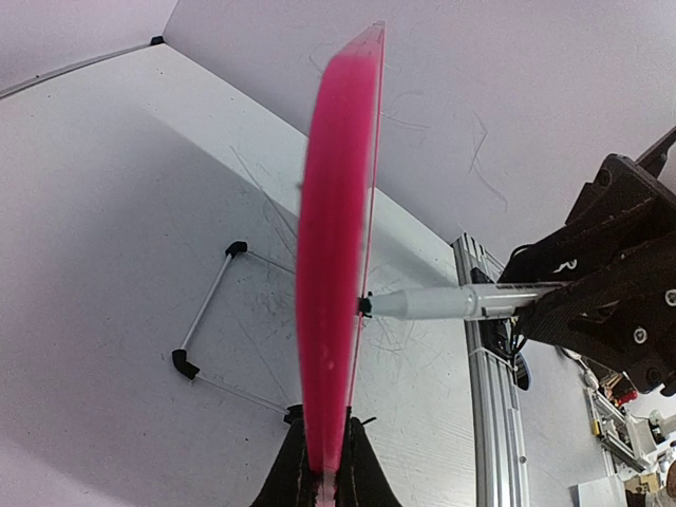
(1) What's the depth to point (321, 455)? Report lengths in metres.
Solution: 0.063 m
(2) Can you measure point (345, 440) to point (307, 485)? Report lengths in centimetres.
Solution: 1.6 cm
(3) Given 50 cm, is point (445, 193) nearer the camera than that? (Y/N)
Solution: N
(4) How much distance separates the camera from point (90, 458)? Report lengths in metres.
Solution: 0.167 m
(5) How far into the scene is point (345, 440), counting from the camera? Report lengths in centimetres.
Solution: 7.7 cm
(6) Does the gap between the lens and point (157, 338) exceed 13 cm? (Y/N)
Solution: Y
